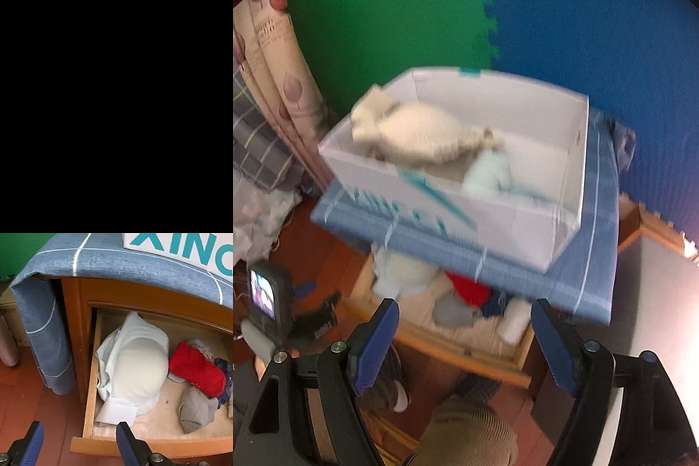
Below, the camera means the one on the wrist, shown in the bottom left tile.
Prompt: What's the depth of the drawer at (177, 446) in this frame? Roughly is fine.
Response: 0.13 m, roughly.

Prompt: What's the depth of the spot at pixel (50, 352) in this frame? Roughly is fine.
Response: 0.22 m, roughly.

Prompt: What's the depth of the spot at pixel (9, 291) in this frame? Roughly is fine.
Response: 0.49 m, roughly.

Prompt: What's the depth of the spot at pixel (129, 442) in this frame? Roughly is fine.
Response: 0.08 m, roughly.

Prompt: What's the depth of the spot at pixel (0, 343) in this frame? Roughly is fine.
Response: 0.45 m, roughly.

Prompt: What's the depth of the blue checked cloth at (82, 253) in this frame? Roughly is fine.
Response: 0.12 m, roughly.

